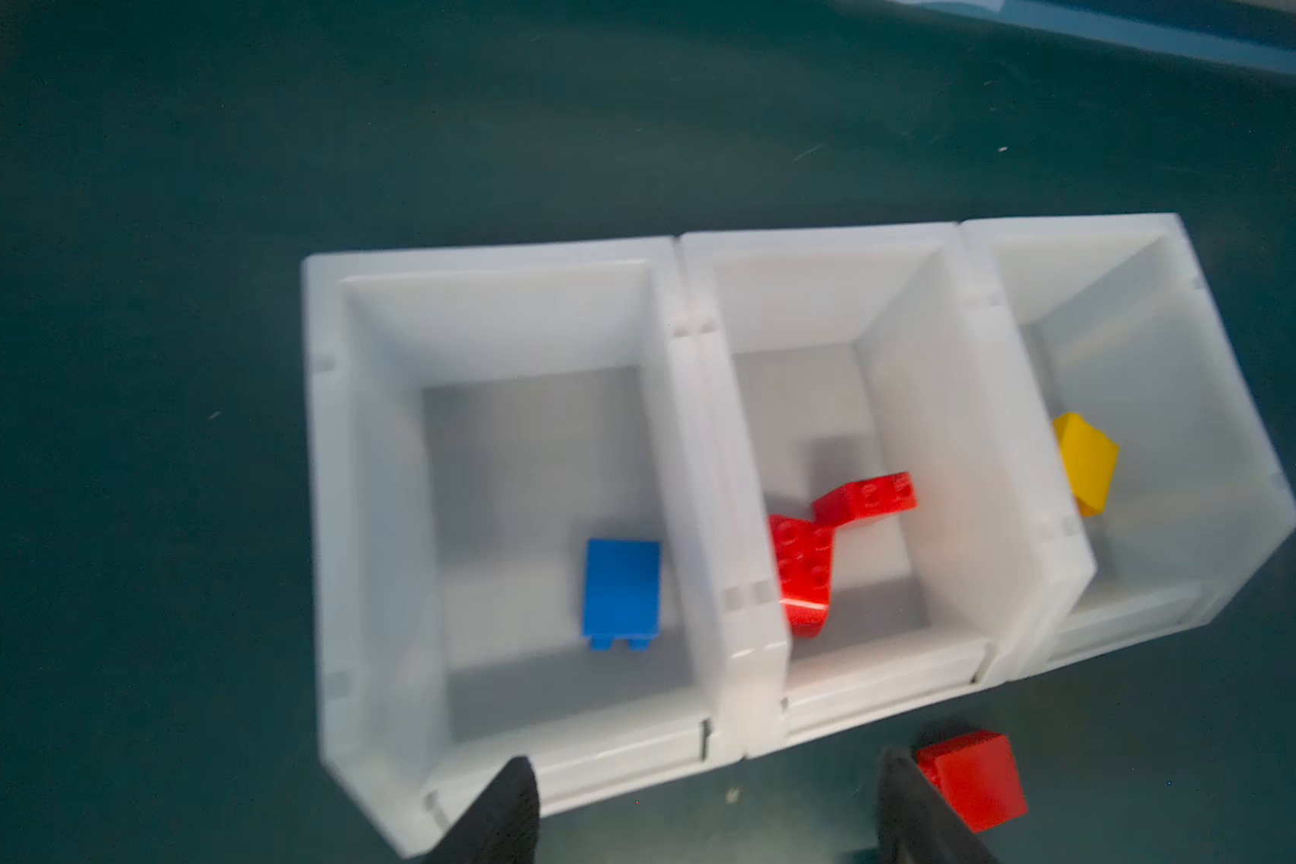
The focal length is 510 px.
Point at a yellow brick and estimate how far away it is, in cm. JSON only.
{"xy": [1085, 462], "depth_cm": 24.8}
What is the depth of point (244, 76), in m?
0.25
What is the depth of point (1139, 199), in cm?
34.6
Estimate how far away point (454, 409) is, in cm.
23.1
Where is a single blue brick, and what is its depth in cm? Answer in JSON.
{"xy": [622, 590], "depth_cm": 21.3}
